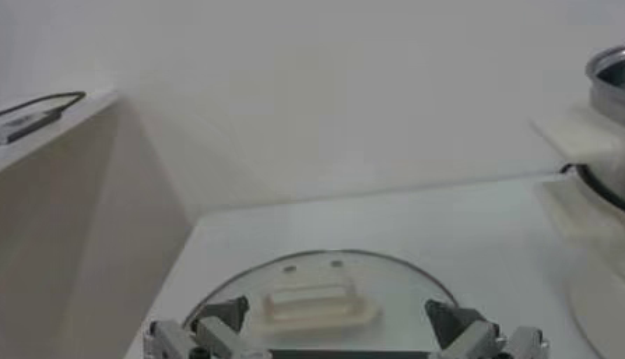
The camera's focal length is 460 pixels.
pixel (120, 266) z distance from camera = 75.9 cm
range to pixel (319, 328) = 42.5 cm
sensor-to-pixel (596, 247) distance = 30.4 cm
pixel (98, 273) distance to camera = 76.7 cm
